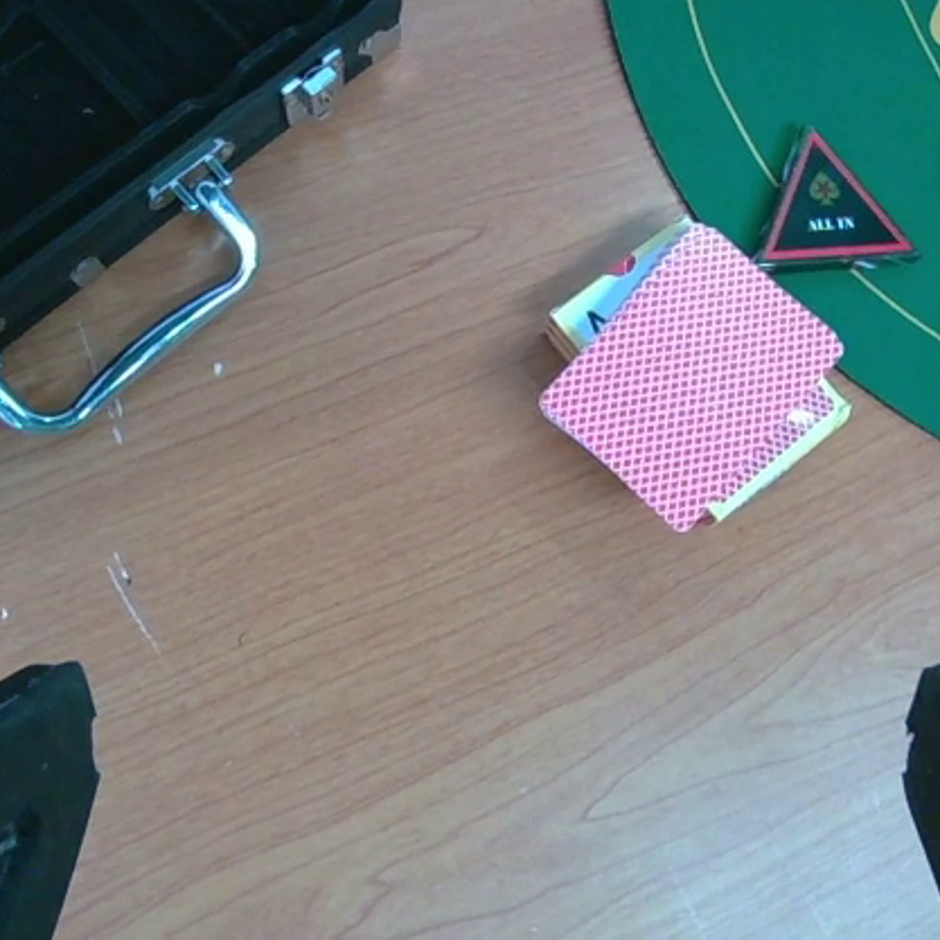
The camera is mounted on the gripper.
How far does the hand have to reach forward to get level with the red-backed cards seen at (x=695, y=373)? That'd be 19.6cm.
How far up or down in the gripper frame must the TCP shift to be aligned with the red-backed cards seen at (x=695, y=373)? Go 4.2cm down.
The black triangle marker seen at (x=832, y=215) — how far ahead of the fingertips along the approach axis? 26.2cm in the pointing direction.
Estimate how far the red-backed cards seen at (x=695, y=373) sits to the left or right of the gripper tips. Maybe 6.4cm to the right.
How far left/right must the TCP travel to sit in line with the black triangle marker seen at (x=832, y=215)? 12.6cm to the right, approximately.
